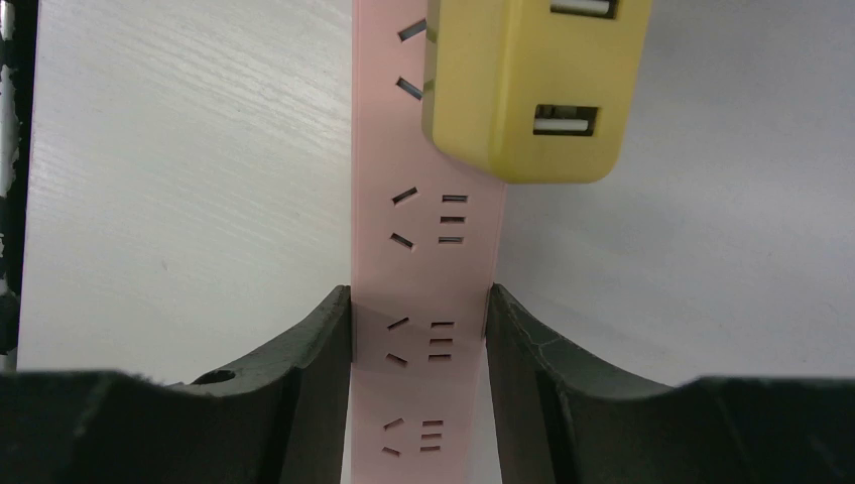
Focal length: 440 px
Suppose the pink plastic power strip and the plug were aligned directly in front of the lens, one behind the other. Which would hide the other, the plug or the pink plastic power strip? the plug
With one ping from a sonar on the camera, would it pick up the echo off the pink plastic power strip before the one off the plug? no
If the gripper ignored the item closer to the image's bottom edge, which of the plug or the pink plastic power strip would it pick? the plug
